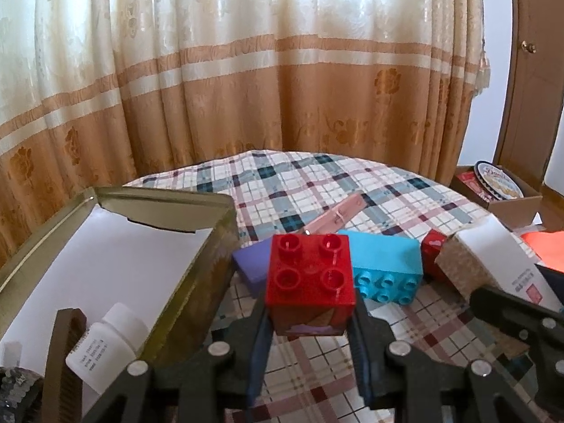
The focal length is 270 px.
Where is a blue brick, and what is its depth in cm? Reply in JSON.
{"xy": [387, 269], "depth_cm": 17.3}
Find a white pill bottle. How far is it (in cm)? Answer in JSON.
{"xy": [106, 347], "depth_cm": 10.9}
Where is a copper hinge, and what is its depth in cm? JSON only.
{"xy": [340, 215], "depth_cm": 21.1}
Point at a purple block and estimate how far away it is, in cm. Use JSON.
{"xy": [250, 264], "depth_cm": 19.5}
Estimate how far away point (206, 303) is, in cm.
16.4
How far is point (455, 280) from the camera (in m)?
0.136
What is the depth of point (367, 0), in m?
0.472
